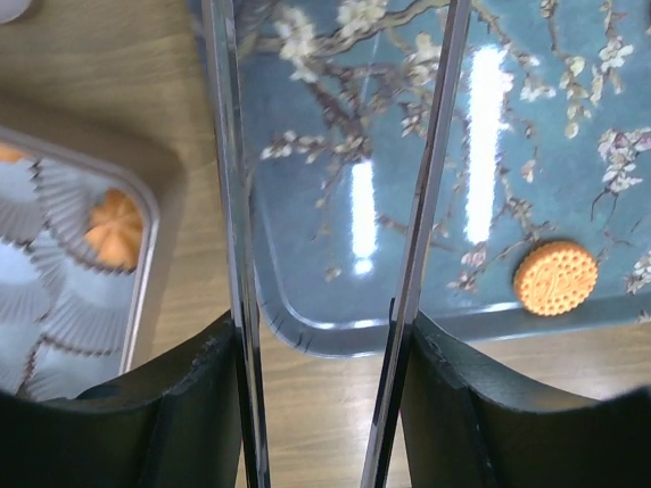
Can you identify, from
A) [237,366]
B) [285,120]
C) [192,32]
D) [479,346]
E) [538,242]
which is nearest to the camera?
[237,366]

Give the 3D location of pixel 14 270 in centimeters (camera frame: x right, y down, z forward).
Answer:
(-18.9, 1.6, 26.9)

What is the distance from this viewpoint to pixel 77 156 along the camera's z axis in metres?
0.19

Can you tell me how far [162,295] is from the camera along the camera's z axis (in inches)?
11.02

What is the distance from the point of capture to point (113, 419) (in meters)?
0.05

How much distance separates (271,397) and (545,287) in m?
0.20

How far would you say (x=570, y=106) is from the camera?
0.756 ft

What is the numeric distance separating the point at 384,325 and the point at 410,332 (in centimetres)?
17.5

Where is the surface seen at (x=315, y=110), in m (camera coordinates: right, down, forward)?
(-0.005, -0.068, 0.231)

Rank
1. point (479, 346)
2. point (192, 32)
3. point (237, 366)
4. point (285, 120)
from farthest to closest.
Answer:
point (479, 346)
point (285, 120)
point (192, 32)
point (237, 366)

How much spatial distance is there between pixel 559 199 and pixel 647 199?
2.05 inches

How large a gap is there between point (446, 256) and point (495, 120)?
0.269 ft

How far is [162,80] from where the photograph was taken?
9.03 inches

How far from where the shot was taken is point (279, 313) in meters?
0.28

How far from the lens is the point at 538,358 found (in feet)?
1.02

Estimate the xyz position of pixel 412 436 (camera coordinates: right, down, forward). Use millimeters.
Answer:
(23, 51, 115)

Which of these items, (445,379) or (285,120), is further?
(285,120)

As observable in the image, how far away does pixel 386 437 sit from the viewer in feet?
0.37

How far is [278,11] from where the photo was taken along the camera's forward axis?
8.33 inches

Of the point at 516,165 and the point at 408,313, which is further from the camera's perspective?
the point at 516,165

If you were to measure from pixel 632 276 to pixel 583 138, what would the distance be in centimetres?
10.3

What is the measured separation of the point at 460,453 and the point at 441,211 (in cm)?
19.5

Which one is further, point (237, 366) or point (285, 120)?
point (285, 120)
